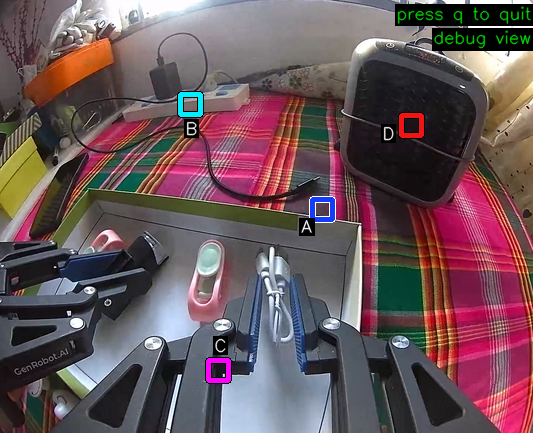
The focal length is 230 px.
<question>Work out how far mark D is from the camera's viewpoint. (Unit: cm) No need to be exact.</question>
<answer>13cm or so.</answer>
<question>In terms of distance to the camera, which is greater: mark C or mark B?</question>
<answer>The farther one is mark B.</answer>
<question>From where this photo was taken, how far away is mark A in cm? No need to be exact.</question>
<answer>That's 18cm.</answer>
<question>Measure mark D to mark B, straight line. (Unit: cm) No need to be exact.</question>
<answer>It's about 33cm.</answer>
